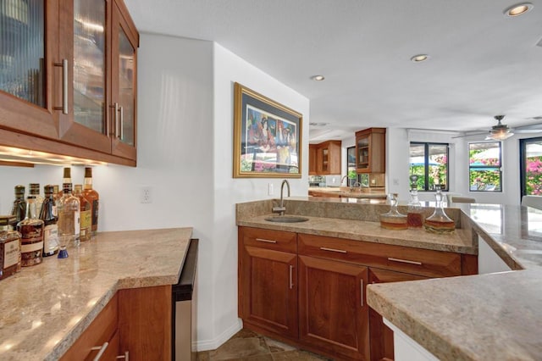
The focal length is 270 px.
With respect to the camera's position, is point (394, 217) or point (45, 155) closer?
point (45, 155)

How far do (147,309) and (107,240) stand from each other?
0.76 m

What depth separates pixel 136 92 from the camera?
184 cm

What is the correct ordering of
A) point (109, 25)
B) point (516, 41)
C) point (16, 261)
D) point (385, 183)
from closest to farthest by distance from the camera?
point (16, 261) → point (109, 25) → point (516, 41) → point (385, 183)

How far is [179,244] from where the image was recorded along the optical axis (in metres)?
1.47

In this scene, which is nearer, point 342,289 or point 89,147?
point 89,147

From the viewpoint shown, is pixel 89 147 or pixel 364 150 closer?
pixel 89 147

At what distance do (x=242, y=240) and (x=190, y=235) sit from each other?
1.70 feet

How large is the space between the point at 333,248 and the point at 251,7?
158 cm

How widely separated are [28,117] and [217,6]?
4.07 ft

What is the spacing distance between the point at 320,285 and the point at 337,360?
487 millimetres

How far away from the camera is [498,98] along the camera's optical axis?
3461mm

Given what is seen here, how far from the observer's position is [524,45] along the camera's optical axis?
2096 mm

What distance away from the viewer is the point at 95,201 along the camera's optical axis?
5.46 ft

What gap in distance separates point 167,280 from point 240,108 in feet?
5.00

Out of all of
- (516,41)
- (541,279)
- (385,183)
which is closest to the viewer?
(541,279)

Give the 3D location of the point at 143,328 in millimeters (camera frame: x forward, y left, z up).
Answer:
(974, 460, -534)

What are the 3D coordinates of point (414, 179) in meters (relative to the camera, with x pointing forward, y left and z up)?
(2.17, -1.16, 0.01)

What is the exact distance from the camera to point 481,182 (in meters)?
5.88

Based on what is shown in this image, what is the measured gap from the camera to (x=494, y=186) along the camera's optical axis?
576 cm

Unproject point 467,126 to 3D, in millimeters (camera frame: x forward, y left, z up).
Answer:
(5270, -3849, 1051)

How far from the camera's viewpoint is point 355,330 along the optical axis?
1.66 m

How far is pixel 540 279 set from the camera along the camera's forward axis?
1.90ft
